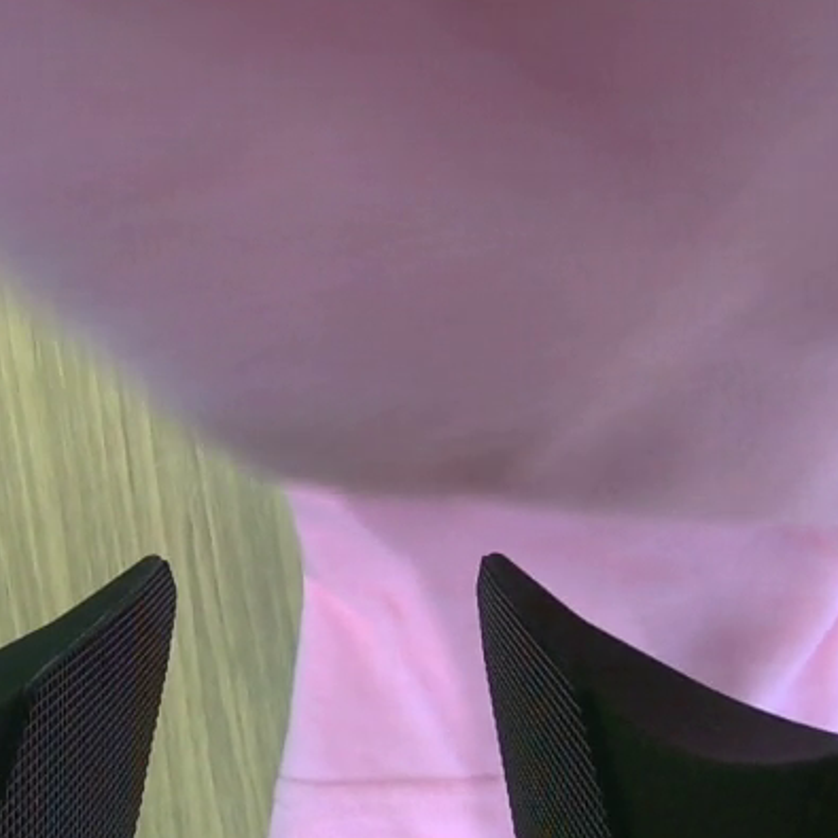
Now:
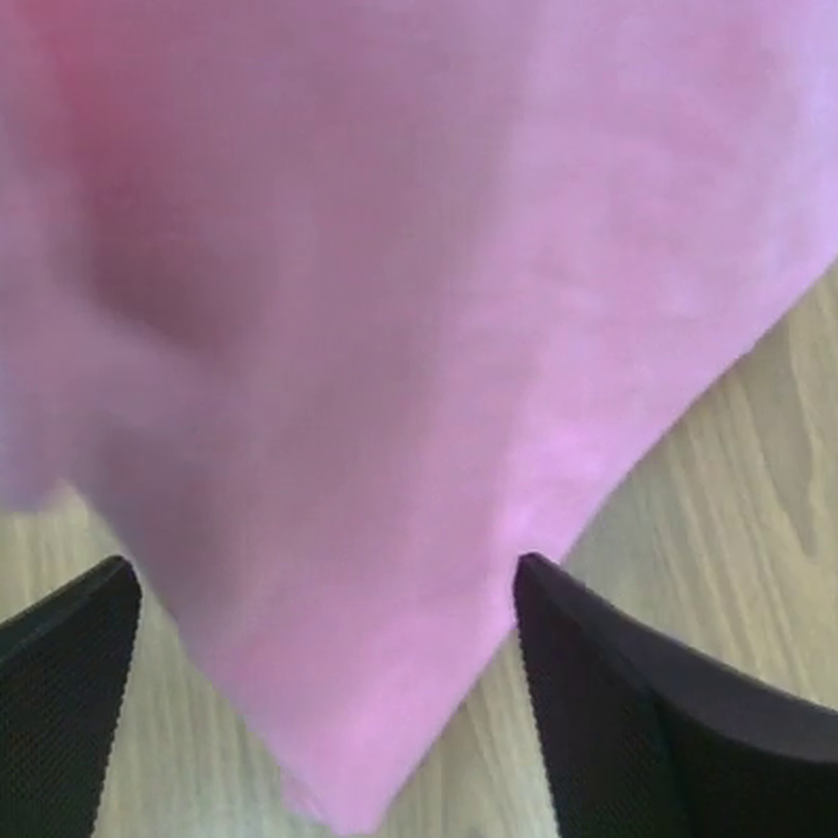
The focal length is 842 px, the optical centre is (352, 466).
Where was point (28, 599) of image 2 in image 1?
out of view
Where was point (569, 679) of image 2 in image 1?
on the gripper
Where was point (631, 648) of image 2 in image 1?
on the gripper
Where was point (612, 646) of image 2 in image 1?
on the gripper
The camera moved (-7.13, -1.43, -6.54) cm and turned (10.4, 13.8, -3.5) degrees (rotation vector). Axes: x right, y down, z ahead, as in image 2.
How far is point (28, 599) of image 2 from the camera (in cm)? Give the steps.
In image 1: out of view, so can't triangulate
Estimated depth ~ 31.2 cm
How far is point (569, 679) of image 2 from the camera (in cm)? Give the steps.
In image 1: it moves with the camera, so can't triangulate
Estimated depth ~ 11.5 cm
